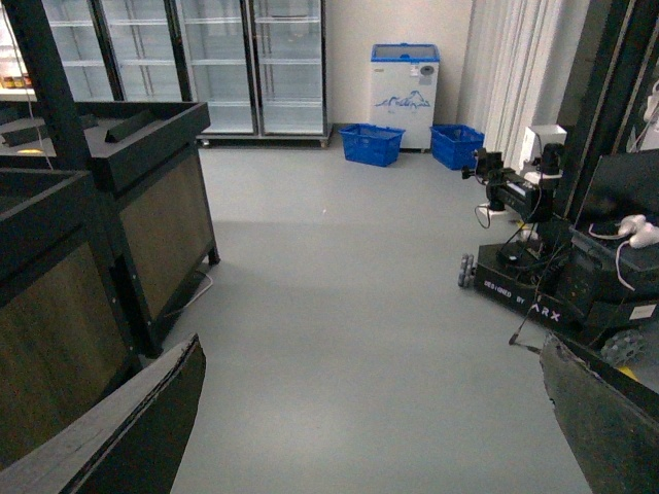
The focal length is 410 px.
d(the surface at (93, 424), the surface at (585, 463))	9.6 cm
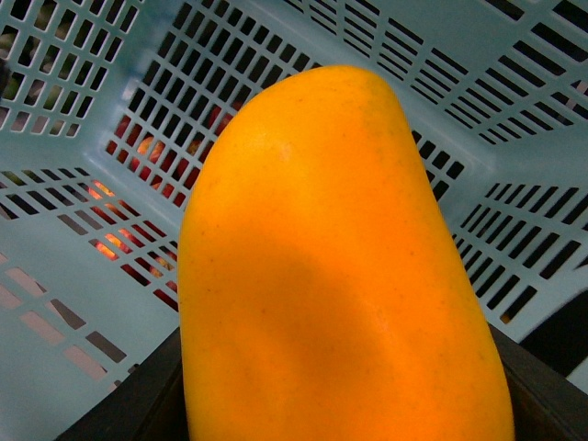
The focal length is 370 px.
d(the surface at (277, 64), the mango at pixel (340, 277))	28.6 cm
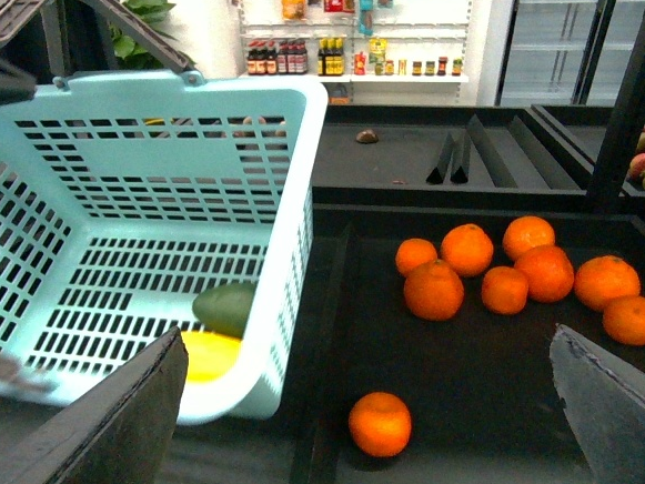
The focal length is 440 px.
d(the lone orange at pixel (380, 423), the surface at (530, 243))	47.0 cm
